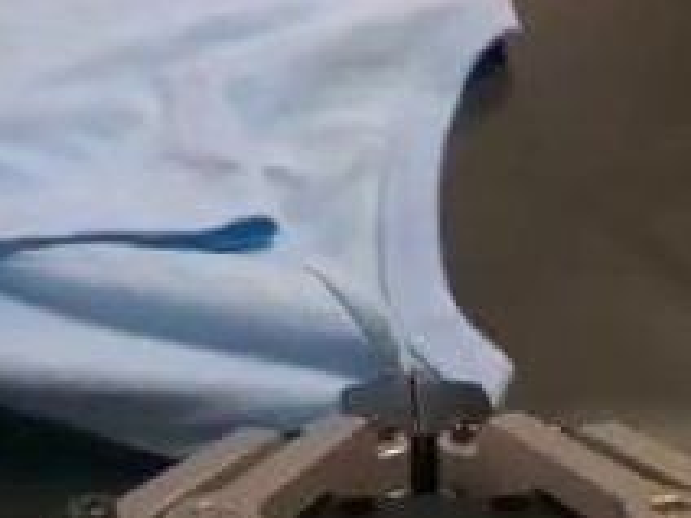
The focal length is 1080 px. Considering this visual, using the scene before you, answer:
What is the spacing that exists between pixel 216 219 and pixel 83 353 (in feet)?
0.151

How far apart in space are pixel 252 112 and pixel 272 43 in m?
0.030

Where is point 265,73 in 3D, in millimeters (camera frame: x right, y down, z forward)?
(-24, -56, 319)

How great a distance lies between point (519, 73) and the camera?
346 mm

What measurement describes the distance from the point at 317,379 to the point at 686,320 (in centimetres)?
9.6

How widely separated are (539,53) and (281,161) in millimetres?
107

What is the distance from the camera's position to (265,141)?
30.4 centimetres

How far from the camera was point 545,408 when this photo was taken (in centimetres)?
26.0

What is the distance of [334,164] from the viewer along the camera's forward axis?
0.298m

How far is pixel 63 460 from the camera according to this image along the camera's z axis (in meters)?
0.263

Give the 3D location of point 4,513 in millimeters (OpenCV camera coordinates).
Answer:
(-75, 55, 243)

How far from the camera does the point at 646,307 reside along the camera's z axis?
28.0 centimetres

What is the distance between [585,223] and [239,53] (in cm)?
11.5

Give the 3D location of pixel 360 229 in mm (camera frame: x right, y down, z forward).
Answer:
(4, -8, 280)

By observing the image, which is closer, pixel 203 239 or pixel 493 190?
pixel 203 239

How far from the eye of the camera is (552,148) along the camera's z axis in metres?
0.321

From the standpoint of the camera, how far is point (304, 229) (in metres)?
0.281

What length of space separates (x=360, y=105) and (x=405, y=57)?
0.026 m

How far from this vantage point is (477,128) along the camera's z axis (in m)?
0.327
